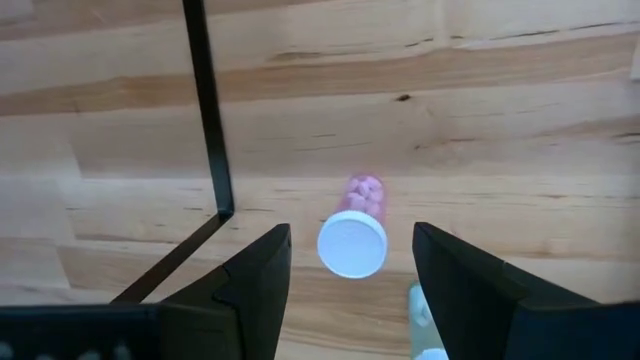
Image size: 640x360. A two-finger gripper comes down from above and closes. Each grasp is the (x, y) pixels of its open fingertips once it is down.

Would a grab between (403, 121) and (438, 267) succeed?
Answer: No

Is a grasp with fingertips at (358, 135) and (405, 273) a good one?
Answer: Yes

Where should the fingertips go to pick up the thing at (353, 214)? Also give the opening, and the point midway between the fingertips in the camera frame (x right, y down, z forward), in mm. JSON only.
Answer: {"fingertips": [[309, 200], [412, 228]], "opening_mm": 49, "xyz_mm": [15, 15, 151]}

